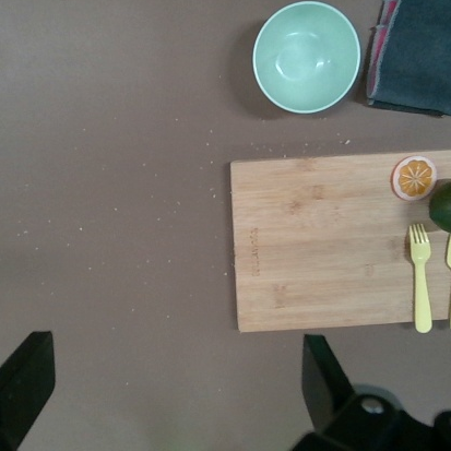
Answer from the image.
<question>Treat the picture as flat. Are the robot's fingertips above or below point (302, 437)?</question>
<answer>above</answer>
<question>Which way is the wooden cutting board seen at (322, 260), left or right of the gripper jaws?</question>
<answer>right</answer>
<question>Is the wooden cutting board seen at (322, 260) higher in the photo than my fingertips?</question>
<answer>yes</answer>
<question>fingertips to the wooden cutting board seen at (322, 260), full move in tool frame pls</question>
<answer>16.4 cm to the right, then 7.9 cm down, then 39.0 cm forward</answer>
